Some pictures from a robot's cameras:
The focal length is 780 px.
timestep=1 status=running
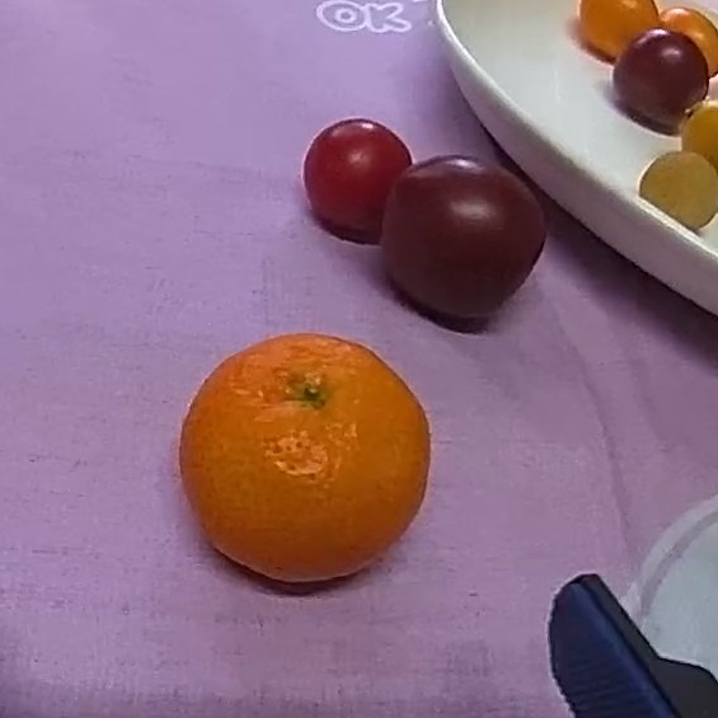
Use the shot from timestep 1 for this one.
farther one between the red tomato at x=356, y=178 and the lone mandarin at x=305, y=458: The red tomato.
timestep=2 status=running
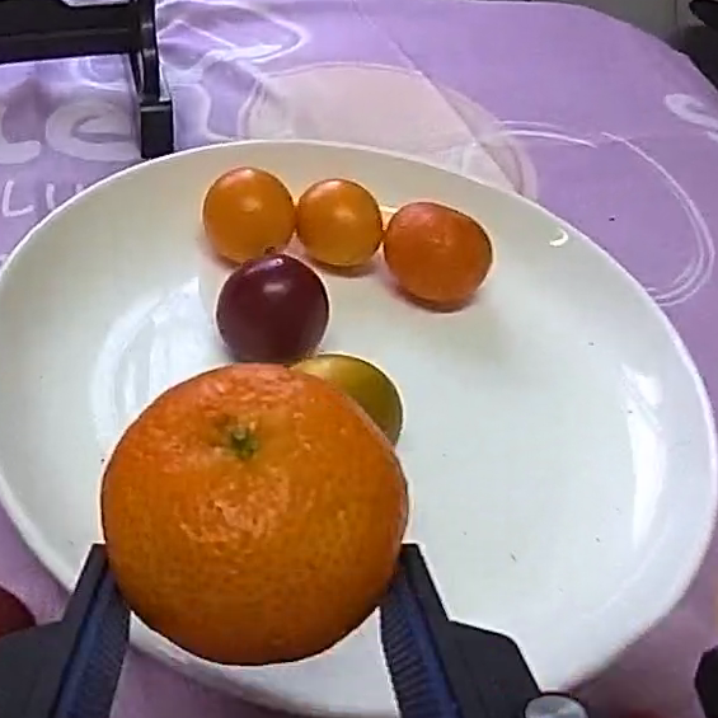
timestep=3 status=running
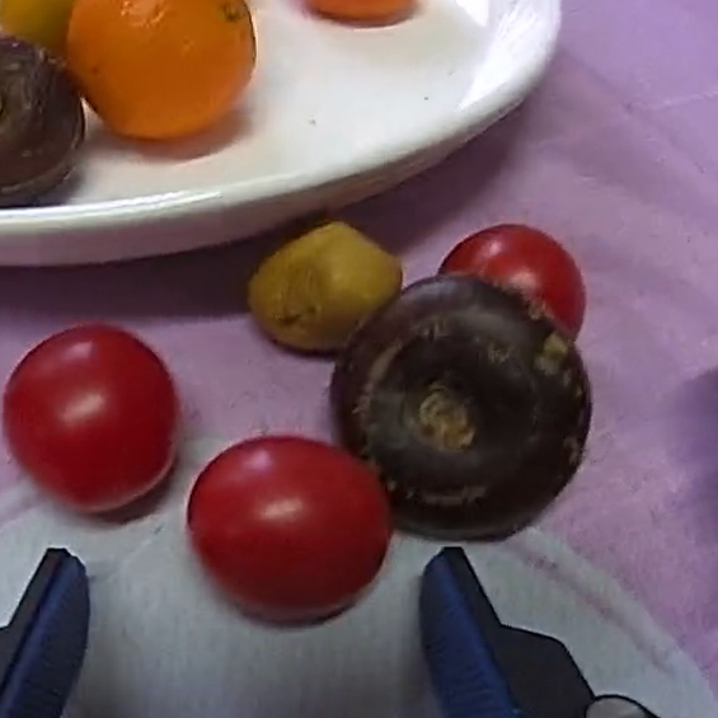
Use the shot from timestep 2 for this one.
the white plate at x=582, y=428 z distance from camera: 27.2 centimeters.
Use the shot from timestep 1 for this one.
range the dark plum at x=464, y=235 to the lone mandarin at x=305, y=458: 8.0 centimeters.
